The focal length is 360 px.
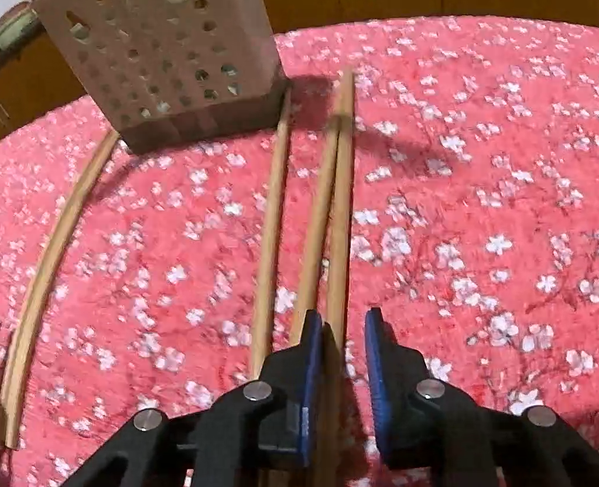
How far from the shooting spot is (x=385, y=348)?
0.314 feet

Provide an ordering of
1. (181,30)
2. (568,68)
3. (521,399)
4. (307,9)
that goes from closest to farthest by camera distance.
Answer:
1. (521,399)
2. (181,30)
3. (568,68)
4. (307,9)

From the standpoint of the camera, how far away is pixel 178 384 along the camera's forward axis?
13.8cm

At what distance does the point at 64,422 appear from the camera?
139 millimetres

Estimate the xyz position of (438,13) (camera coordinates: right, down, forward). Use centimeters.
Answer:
(49.8, -86.5, 108.0)

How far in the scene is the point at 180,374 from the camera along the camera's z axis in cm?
14.1

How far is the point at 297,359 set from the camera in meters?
0.09

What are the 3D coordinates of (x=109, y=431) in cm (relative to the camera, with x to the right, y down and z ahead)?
(-8.9, 8.5, 13.3)

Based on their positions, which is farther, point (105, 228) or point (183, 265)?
point (105, 228)

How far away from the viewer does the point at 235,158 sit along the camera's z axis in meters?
0.21

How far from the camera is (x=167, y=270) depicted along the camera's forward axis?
175mm

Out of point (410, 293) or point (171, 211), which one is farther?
point (171, 211)

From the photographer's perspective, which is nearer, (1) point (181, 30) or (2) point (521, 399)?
(2) point (521, 399)

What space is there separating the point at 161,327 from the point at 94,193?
0.14 meters

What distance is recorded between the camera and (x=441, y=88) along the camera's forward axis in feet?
0.67

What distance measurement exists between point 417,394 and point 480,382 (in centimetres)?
5.0

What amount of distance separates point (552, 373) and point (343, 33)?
0.30 metres

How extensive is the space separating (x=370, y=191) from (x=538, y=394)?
0.383 ft

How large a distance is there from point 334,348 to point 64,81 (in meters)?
1.88

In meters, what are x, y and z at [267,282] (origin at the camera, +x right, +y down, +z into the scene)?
(-0.014, 0.016, 0.152)

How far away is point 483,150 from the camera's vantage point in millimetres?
166

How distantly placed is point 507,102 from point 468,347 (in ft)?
0.51

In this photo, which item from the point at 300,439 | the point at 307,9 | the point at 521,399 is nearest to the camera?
the point at 300,439
